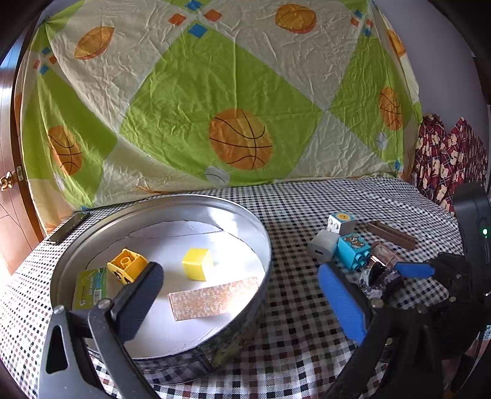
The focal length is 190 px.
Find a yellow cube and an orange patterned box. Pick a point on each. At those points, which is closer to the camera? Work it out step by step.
Yellow cube: at (198, 261), depth ≈ 20.0 cm
Orange patterned box: at (218, 300), depth ≈ 14.2 cm
Depths: 14.2 < 20.0
Closer: orange patterned box
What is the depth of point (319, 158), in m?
0.488
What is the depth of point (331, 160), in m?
0.494
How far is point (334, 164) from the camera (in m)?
0.501
